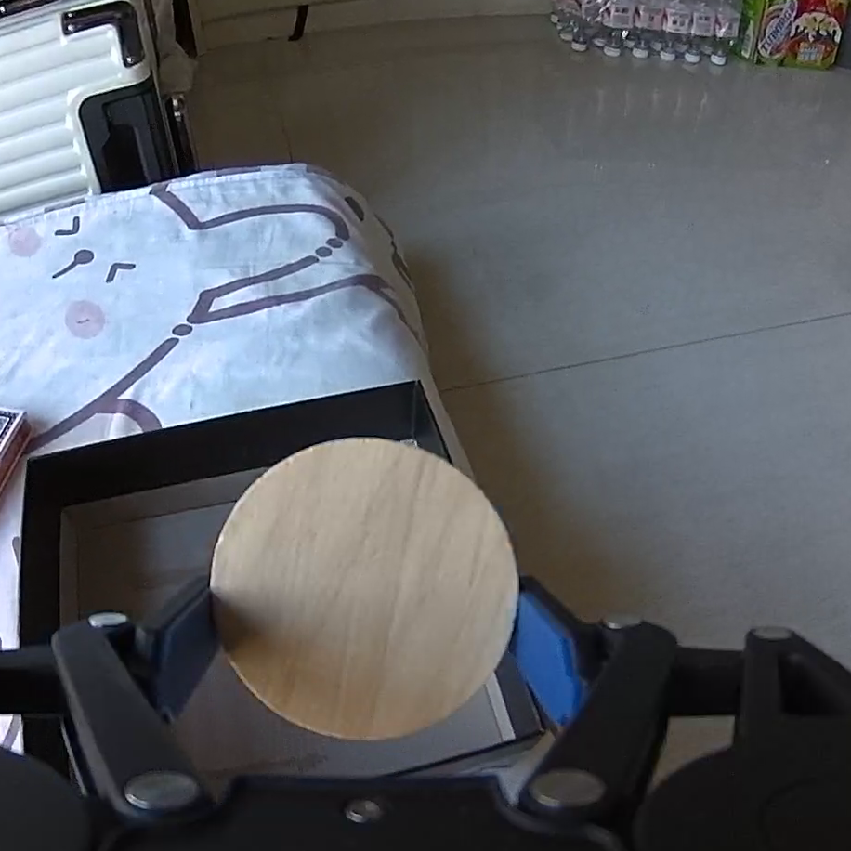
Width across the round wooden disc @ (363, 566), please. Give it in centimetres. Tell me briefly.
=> A gripper closing on the round wooden disc @ (363, 566) needs an opening of about 6 cm.
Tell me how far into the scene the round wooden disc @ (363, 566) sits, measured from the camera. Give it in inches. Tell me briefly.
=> In camera coordinates, the round wooden disc @ (363, 566) has a depth of 5 in.
